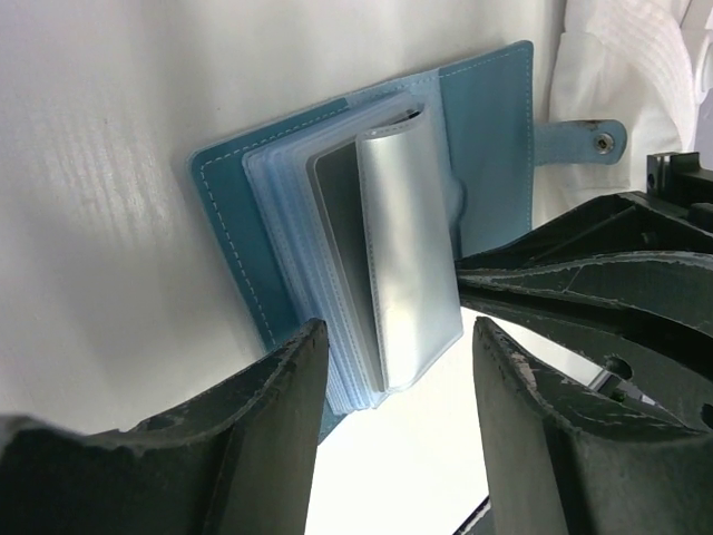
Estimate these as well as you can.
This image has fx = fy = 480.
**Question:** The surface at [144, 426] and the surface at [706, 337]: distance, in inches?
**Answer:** 5.7

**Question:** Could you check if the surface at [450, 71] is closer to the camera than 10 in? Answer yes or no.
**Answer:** Yes.

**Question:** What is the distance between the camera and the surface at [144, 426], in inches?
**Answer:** 3.0

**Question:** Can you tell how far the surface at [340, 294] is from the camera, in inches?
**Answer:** 5.9

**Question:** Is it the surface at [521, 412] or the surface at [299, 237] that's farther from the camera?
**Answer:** surface at [299, 237]

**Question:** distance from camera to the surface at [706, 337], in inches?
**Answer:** 5.1

